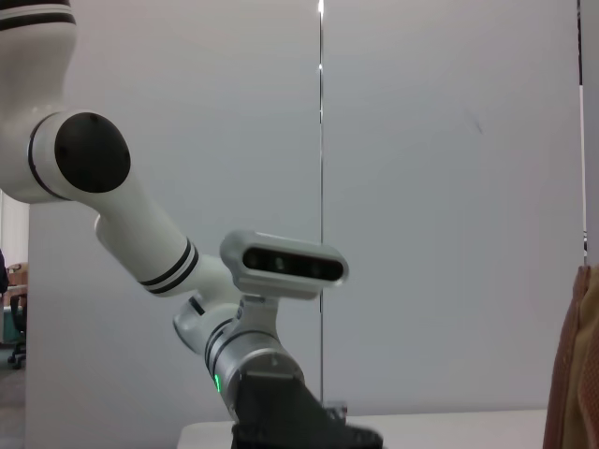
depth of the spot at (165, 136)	81.6 cm.
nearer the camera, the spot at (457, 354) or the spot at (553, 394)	The spot at (553, 394).
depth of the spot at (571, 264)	86.6 cm.
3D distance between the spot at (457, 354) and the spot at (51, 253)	59.8 cm.
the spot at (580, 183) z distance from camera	87.2 cm.
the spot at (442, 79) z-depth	85.8 cm.
